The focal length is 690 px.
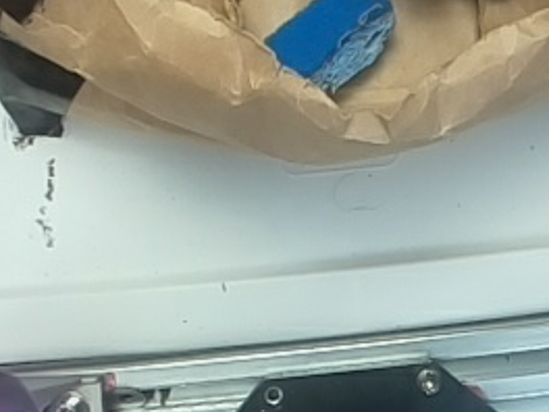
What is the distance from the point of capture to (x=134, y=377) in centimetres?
28.5

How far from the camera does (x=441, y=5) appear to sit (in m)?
0.276

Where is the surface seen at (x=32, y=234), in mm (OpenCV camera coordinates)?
(-100, 12, 284)

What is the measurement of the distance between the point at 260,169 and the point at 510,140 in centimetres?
10.1

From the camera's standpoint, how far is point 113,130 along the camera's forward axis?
0.924ft

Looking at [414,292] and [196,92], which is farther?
[414,292]

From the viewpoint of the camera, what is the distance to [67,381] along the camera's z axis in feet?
0.937

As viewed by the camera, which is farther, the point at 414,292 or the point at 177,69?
the point at 414,292

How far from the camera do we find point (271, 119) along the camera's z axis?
163 mm

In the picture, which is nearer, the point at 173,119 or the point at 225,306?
the point at 173,119

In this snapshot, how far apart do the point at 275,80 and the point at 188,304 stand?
0.476 feet

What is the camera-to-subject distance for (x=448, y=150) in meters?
0.276

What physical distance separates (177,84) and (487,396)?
0.609 ft

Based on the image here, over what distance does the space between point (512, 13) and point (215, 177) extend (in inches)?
5.35

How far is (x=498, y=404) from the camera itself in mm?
275

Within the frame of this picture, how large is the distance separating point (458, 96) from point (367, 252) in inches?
4.84

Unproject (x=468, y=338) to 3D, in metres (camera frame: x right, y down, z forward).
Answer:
(0.077, 0.053, 0.275)

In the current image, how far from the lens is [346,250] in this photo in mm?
277

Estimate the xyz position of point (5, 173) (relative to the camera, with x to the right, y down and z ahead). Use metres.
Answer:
(-0.112, -0.013, 0.284)

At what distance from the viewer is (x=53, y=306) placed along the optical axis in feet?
0.929

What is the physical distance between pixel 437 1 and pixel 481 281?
0.115 meters
